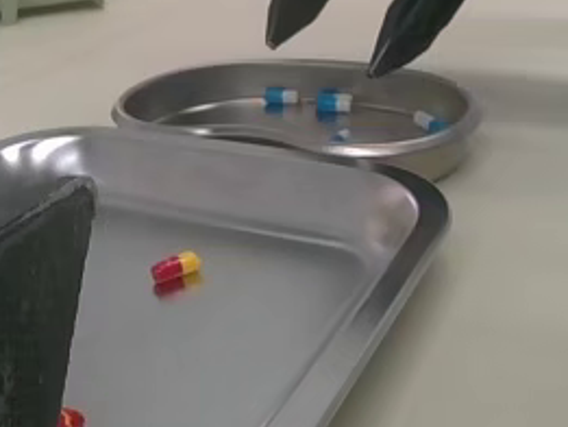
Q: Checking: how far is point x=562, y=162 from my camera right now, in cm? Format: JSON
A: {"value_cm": 37.6}
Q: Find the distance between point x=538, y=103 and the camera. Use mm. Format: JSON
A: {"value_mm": 443}
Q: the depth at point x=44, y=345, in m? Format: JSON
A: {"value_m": 0.086}
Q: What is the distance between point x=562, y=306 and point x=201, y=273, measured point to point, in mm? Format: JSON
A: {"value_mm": 124}
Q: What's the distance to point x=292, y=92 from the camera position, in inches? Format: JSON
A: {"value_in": 17.9}
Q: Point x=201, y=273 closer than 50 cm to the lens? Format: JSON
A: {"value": true}
